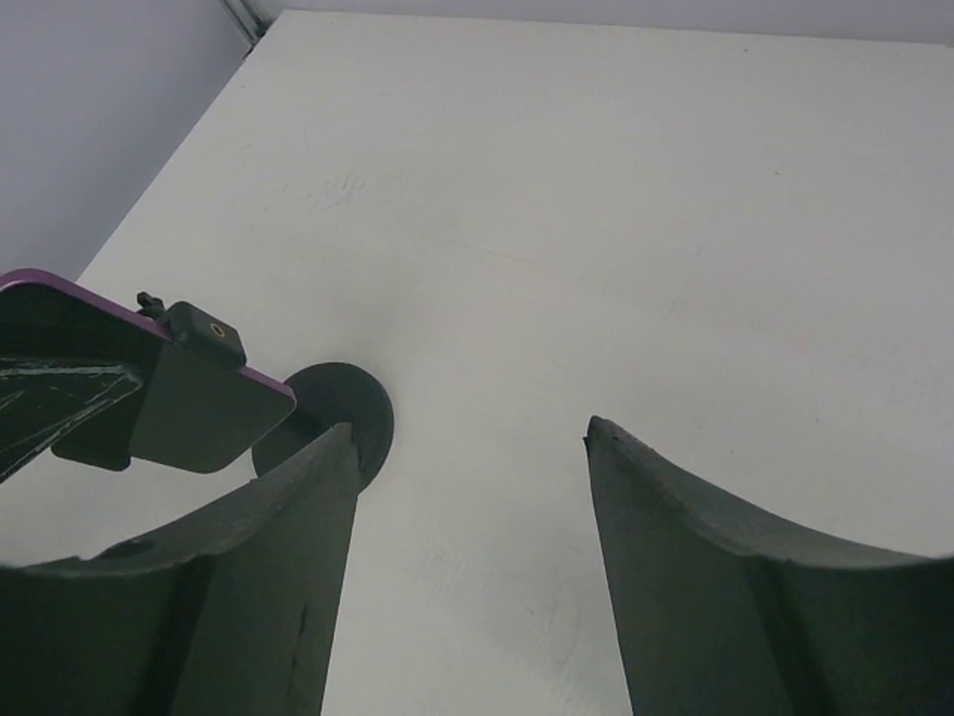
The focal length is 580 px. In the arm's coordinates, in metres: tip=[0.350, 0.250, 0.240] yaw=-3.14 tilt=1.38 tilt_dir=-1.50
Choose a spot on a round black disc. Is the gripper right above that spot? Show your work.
Round black disc: pixel (336, 394)
Where the gripper would land: (596, 567)
Error right in the image: about -0.177 m
Error up in the image: about 0.127 m
Image right, in the arm's axes = (cos(yaw), sin(yaw)) = (cos(-3.14), sin(-3.14)) = (-1.000, -0.002)
Image up, in the arm's axes = (-sin(yaw), cos(yaw)) = (0.002, -1.000)
Move = error right * image right + error up * image up = -0.177 * (-1.000, -0.002) + 0.127 * (0.002, -1.000) = (0.177, -0.127) m
Goal = tip + move = (0.350, 0.250) + (0.177, -0.127) = (0.527, 0.123) m
Length of the move = sqrt(0.177^2 + (-0.127)^2) = 0.218 m
Lined up (within 0.02 m)? 0.218 >= 0.02, so no
